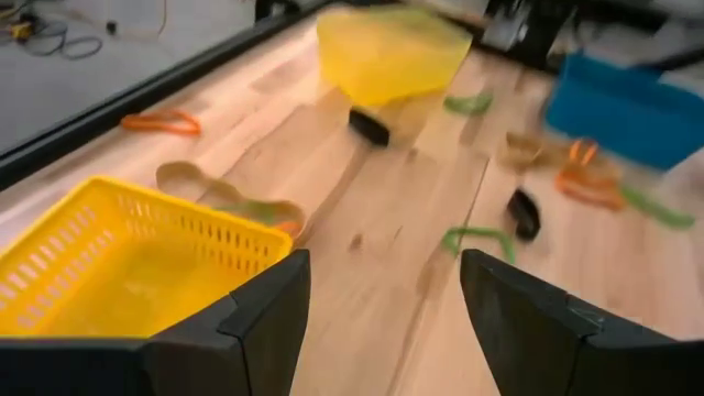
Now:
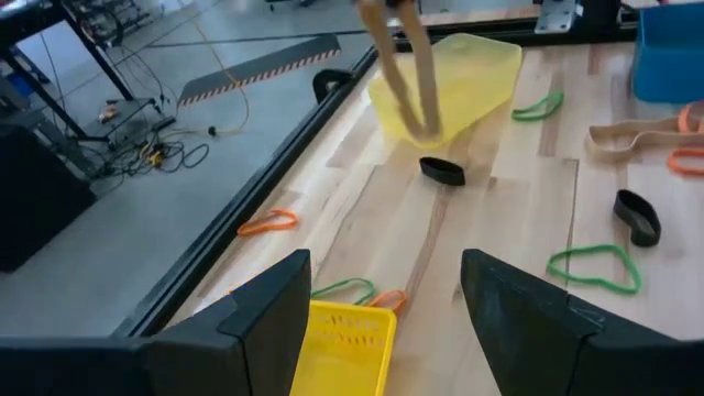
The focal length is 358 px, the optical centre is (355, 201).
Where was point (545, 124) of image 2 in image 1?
[470, 119]
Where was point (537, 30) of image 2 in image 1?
[483, 40]
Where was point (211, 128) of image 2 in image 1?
[112, 23]
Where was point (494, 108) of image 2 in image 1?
[430, 88]
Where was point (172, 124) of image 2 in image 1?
[58, 2]
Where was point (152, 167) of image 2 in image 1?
[12, 40]
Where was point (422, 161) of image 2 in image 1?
[353, 113]
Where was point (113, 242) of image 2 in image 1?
out of view
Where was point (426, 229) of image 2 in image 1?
[339, 176]
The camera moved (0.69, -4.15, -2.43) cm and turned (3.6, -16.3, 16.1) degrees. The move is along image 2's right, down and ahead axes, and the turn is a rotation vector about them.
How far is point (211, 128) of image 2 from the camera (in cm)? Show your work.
Same point in image 1: (112, 23)
Lens distortion: small
With the camera's turn undone = (112, 23) rotated by (-3.6, 16.3, -16.1) degrees = (213, 122)
Parallax in y = 122 − 128 = -6 px, too small to triangulate
Depth ≈ 261.2 cm
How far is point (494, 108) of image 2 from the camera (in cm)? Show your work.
Same point in image 1: (430, 88)
Lens distortion: small
With the camera's turn undone = (430, 88) rotated by (-3.6, 16.3, -16.1) degrees = (506, 71)
Parallax in y = 71 − 108 = -37 px
Pixels from centre = 71 − 201 = -130 px
Depth = (focal length × move down − pixels from centre × move ahead) ÷ parallax = (358 × (-4.15) − (-130) × (-2.43)) ÷ (-37) = (-1485.7 − 315.9) ÷ (-37) = -1801.6 ÷ (-37) = 48.7 cm
